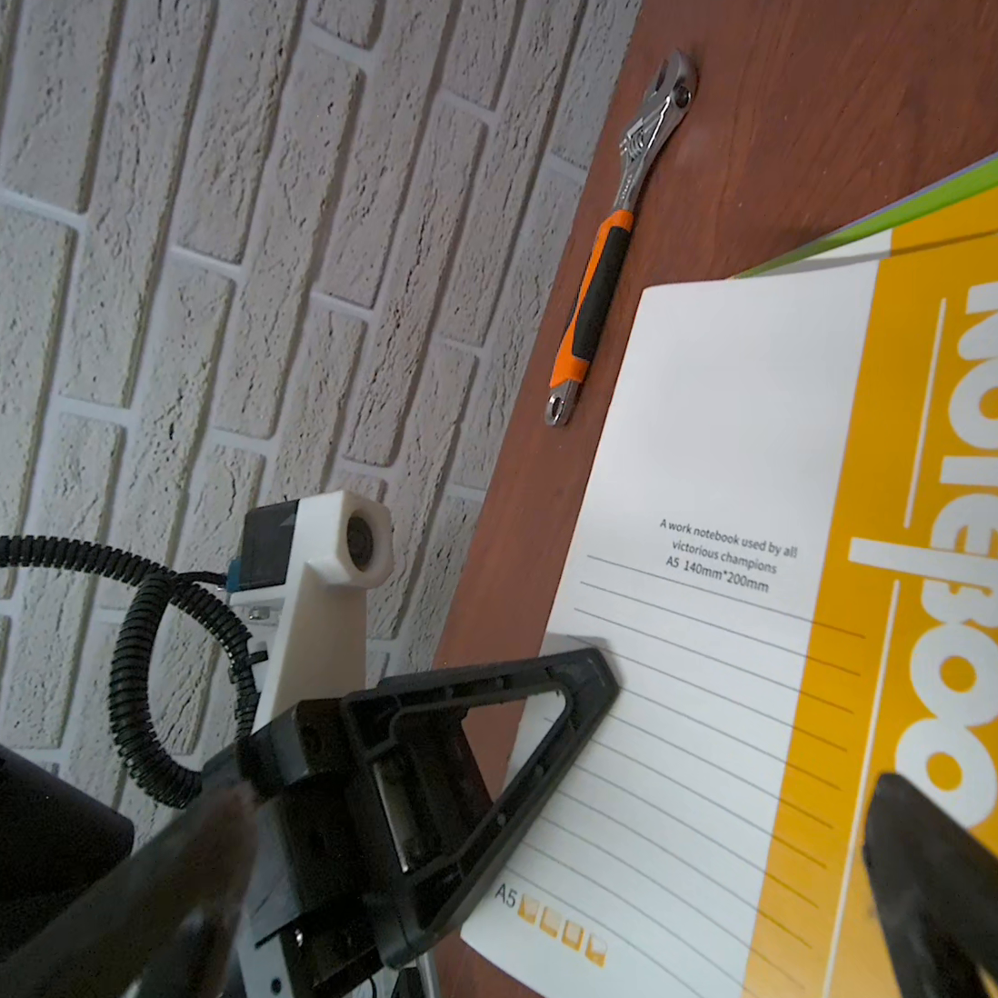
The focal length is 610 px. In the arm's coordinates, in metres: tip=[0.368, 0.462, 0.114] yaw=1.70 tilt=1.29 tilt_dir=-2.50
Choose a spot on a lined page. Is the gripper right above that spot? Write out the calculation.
Lined page: pixel (614, 916)
Spot straight below the gripper: (939, 828)
Gap right in the image ≈ -0.094 m
Gap up in the image ≈ -0.021 m
Image right, in the arm's axes = (cos(yaw), sin(yaw)) = (cos(1.70), sin(1.70)) = (-0.129, 0.992)
Image up, in the arm's axes = (-sin(yaw), cos(yaw)) = (-0.992, -0.129)
Move = gap right · image right + gap up · image up = -0.094 · (-0.129, 0.992) + (-0.021) · (-0.992, -0.129) = (0.033, -0.091) m
New position = tip + move = (0.368, 0.462) + (0.033, -0.091) = (0.401, 0.371) m
Distance to move = √(0.033² + (-0.091)²) = 0.097 m
Lined up (within 0.02 m)? 0.097 ≥ 0.02, so no
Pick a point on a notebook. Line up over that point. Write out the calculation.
Notebook: pixel (905, 549)
Spot straight below the gripper: (939, 828)
Gap right in the image ≈ 0.011 m, ignoring height (the point only appears left of the landing spot because of the viewpoint)
Gap up in the image ≈ 0.057 m
Image right, in the arm's axes = (cos(yaw), sin(yaw)) = (cos(1.70), sin(1.70)) = (-0.129, 0.992)
Image up, in the arm's axes = (-sin(yaw), cos(yaw)) = (-0.992, -0.129)
Move = gap right · image right + gap up · image up = 0.011 · (-0.129, 0.992) + 0.057 · (-0.992, -0.129) = (-0.058, 0.004) m
New position = tip + move = (0.368, 0.462) + (-0.058, 0.004) = (0.310, 0.466) m
Distance to move = √((-0.058)² + 0.004²) = 0.058 m
Lined up already (within 0.02 m)? 0.058 ≥ 0.02, so no
